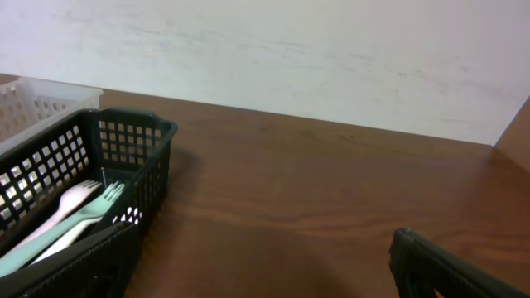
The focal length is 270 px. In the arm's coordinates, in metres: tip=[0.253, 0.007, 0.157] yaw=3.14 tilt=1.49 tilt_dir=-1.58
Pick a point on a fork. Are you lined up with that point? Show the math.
Fork: pixel (17, 257)
Spot straight below the gripper: below the image
Offset right in the image ≈ -0.207 m
Offset up in the image ≈ 0.093 m
Image right, in the arm's axes = (cos(yaw), sin(yaw)) = (cos(3.14), sin(3.14)) = (-1.000, 0.002)
Image up, in the arm's axes = (-sin(yaw), cos(yaw)) = (-0.002, -1.000)
Move = offset right × image right + offset up × image up = -0.207 × (-1.000, 0.002) + 0.093 × (-0.002, -1.000) = (0.207, -0.093) m
Target = tip + move = (0.253, 0.007) + (0.207, -0.093) = (0.460, -0.086) m
Length of the move = √(0.207² + (-0.093)²) = 0.227 m
Lined up (within 0.02 m)? 0.227 ≥ 0.02, so no
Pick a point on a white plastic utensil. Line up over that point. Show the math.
White plastic utensil: pixel (76, 194)
Spot straight below the gripper: below the image
Offset right in the image ≈ -0.206 m
Offset up in the image ≈ 0.177 m
Image right, in the arm's axes = (cos(yaw), sin(yaw)) = (cos(3.14), sin(3.14)) = (-1.000, 0.002)
Image up, in the arm's axes = (-sin(yaw), cos(yaw)) = (-0.002, -1.000)
Move = offset right × image right + offset up × image up = -0.206 × (-1.000, 0.002) + 0.177 × (-0.002, -1.000) = (0.206, -0.177) m
Target = tip + move = (0.253, 0.007) + (0.206, -0.177) = (0.459, -0.170) m
Length of the move = √(0.206² + (-0.177)²) = 0.272 m
Lined up to begin with (within 0.02 m)? 0.272 ≥ 0.02, so no
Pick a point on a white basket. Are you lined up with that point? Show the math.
White basket: pixel (37, 100)
Spot straight below the gripper: below the image
Offset right in the image ≈ -0.318 m
Offset up in the image ≈ 0.297 m
Image right, in the arm's axes = (cos(yaw), sin(yaw)) = (cos(3.14), sin(3.14)) = (-1.000, 0.002)
Image up, in the arm's axes = (-sin(yaw), cos(yaw)) = (-0.002, -1.000)
Move = offset right × image right + offset up × image up = -0.318 × (-1.000, 0.002) + 0.297 × (-0.002, -1.000) = (0.317, -0.298) m
Target = tip + move = (0.253, 0.007) + (0.317, -0.298) = (0.570, -0.291) m
Length of the move = √(0.317² + (-0.298)²) = 0.435 m
Lined up (within 0.02 m)? 0.435 ≥ 0.02, so no
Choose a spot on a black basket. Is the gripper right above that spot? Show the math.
Black basket: pixel (105, 146)
Spot straight below the gripper: below the image
Offset right in the image ≈ -0.201 m
Offset up in the image ≈ 0.245 m
Image right, in the arm's axes = (cos(yaw), sin(yaw)) = (cos(3.14), sin(3.14)) = (-1.000, 0.002)
Image up, in the arm's axes = (-sin(yaw), cos(yaw)) = (-0.002, -1.000)
Move = offset right × image right + offset up × image up = -0.201 × (-1.000, 0.002) + 0.245 × (-0.002, -1.000) = (0.201, -0.245) m
Target = tip + move = (0.253, 0.007) + (0.201, -0.245) = (0.454, -0.238) m
Length of the move = √(0.201² + (-0.245)²) = 0.317 m
Lined up (within 0.02 m)? 0.317 ≥ 0.02, so no
